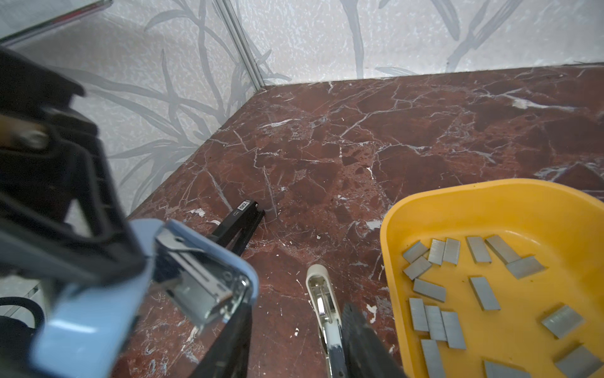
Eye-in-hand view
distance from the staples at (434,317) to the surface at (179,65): 75.8 centimeters
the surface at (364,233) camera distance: 28.6 centimeters
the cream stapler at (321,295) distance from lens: 20.8 centimeters
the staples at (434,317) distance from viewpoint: 20.0 centimeters
